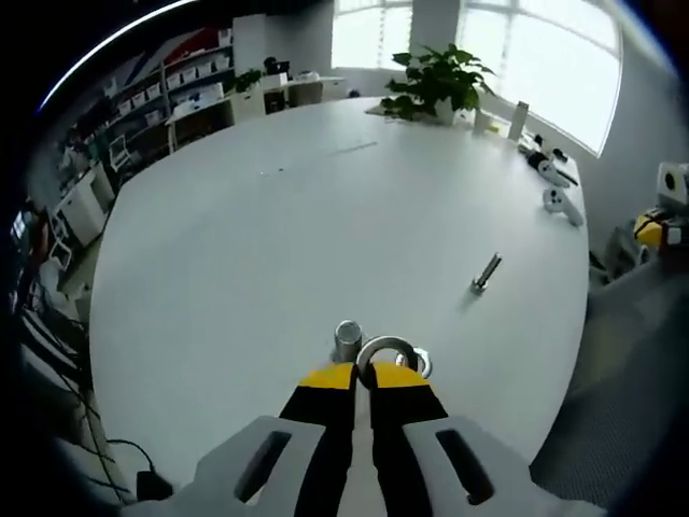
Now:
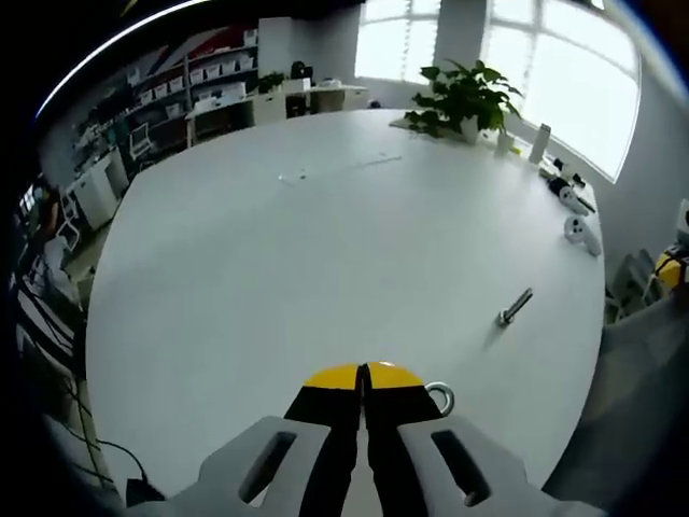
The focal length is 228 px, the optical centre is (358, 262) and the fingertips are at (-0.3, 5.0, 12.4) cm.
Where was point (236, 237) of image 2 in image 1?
[224, 230]
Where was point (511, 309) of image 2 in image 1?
[484, 275]
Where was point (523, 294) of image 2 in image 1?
[493, 259]
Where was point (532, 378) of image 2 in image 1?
[513, 343]
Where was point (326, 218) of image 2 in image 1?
[307, 204]
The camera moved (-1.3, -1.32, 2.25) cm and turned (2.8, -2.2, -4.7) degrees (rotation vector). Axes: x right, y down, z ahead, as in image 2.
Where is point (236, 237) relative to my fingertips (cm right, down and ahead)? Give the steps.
Match in image 1: (224, 230)
Lens distortion: too large to triangulate
Estimated depth: about 28.9 cm
Right of the camera: about -17.3 cm
Down from the camera: about -3.5 cm
From the fingertips = (right, down, depth) - fingertips = (-17.3, -3.5, 28.9) - (-0.3, 5.0, 12.4) = (-17.0, -8.5, 16.5) cm
Between the fingers? no
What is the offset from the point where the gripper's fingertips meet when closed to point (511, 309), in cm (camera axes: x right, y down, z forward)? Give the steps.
Match in image 1: (484, 275)
Lens distortion: too large to triangulate
Estimated depth: about 20.2 cm
Right of the camera: about 16.6 cm
Down from the camera: about 5.1 cm
From the fingertips = (right, down, depth) - fingertips = (16.6, 5.1, 20.2) - (-0.3, 5.0, 12.4) = (16.9, 0.1, 7.8) cm
Between the fingers? no
